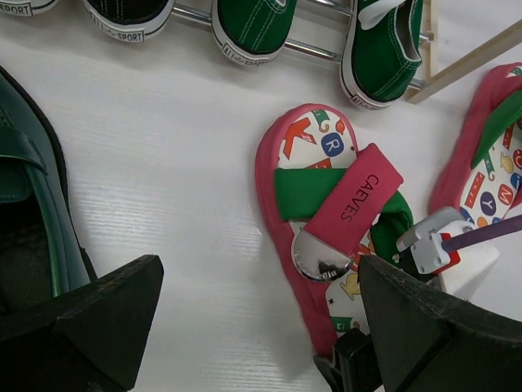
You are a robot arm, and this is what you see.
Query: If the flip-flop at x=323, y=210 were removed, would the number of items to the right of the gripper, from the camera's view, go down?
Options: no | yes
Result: yes
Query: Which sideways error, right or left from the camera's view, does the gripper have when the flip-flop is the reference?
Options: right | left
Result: left
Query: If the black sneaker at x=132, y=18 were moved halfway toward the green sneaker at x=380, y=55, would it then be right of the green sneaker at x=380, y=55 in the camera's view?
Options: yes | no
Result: no
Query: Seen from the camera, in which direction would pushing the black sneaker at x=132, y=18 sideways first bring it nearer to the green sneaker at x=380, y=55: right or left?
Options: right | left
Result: right
